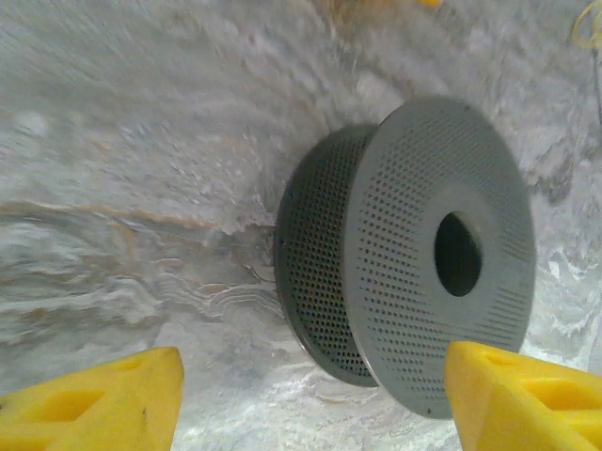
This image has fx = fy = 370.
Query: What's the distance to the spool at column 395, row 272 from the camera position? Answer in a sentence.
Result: The spool at column 395, row 272 sits 19.5 centimetres from the camera.
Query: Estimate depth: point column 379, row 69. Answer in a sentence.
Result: Point column 379, row 69 has a depth from the camera of 29.6 centimetres.
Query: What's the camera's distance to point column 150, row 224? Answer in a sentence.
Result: The estimated depth of point column 150, row 224 from the camera is 18.9 centimetres.
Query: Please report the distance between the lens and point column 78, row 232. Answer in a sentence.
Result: Point column 78, row 232 lies at roughly 17.1 centimetres from the camera.
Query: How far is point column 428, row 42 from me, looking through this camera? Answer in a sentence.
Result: The range from the camera to point column 428, row 42 is 33.6 centimetres.
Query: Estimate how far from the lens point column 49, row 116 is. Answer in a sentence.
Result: The distance from the camera to point column 49, row 116 is 16.6 centimetres.
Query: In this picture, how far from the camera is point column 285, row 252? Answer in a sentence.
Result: From the lens, point column 285, row 252 is about 23.1 centimetres away.
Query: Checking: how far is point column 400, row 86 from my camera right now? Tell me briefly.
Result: The depth at point column 400, row 86 is 30.9 centimetres.
